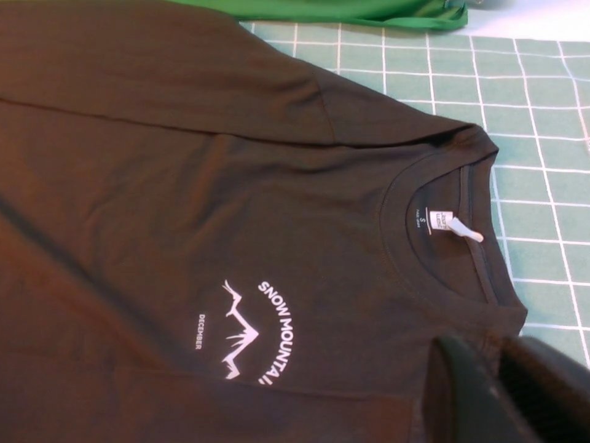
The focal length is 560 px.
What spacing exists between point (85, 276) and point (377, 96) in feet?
1.064

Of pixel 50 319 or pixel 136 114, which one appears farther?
pixel 136 114

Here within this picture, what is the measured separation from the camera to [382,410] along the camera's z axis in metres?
0.401

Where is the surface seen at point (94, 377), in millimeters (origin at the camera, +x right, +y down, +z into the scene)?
(-148, 115, 408)

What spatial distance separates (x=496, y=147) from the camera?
0.529 m

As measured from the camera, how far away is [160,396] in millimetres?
401

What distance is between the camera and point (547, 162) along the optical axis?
537mm

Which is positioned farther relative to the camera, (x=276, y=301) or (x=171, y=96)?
(x=171, y=96)

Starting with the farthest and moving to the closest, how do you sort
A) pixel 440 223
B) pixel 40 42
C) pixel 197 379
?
pixel 40 42, pixel 440 223, pixel 197 379

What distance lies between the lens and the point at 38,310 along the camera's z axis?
43.6 cm

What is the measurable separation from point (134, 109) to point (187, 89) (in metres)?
0.057

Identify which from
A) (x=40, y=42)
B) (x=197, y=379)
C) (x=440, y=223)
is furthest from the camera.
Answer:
(x=40, y=42)

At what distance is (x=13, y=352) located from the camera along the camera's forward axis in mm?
417

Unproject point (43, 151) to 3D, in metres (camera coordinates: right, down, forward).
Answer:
(-0.237, -0.066, 0.526)

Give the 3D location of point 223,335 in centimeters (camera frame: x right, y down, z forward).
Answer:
(-5.6, 8.8, 43.1)

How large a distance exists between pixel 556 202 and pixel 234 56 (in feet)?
1.145

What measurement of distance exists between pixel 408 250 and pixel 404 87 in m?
0.203

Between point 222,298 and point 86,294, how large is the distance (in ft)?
0.352

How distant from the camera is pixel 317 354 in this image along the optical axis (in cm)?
42.4

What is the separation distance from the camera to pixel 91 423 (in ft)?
1.282

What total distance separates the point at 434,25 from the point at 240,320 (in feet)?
1.325

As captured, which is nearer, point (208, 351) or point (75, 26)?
point (208, 351)

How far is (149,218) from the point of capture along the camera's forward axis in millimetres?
488
